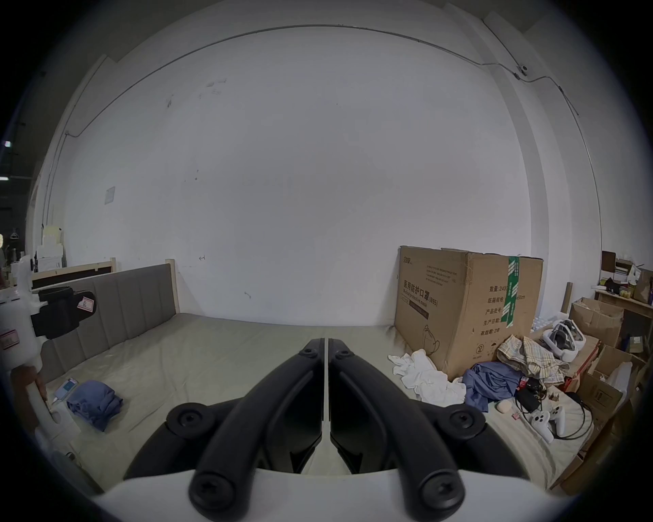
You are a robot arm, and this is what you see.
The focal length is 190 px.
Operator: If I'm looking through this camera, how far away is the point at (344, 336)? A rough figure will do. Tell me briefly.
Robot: I'd say 0.99 m.
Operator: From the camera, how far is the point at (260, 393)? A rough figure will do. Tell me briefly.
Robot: 0.06 m from the camera.
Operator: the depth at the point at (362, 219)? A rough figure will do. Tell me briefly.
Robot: Roughly 1.10 m.
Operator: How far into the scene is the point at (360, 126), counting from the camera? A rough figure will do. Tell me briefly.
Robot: 1.04 m.
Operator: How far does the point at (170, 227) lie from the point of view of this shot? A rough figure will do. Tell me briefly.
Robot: About 1.09 m.
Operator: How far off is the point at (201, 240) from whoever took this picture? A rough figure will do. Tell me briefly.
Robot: It's about 1.11 m away.
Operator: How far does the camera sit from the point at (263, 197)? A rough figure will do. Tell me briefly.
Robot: The depth is 1.09 m.
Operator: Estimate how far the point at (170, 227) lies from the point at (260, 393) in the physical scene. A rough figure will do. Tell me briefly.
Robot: They're about 1.54 m apart.
